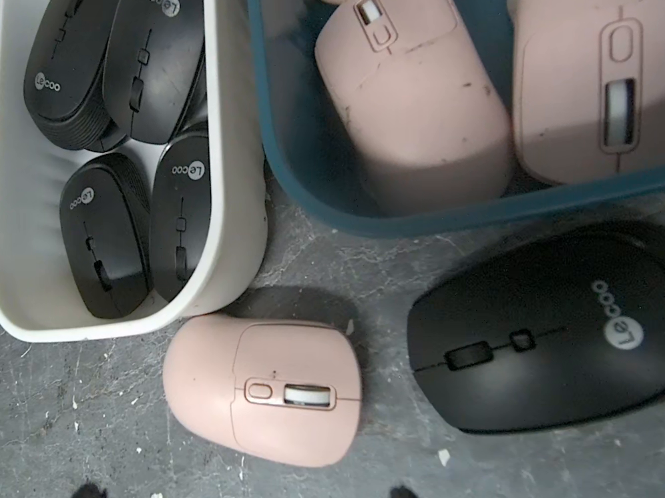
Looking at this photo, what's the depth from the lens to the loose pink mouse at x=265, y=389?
approx. 7.5 inches

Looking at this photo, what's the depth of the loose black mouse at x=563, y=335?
approx. 6.4 inches

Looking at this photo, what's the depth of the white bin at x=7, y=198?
approx. 9.2 inches

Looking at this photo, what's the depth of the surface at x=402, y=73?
approx. 7.2 inches

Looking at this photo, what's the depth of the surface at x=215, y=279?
approx. 7.1 inches

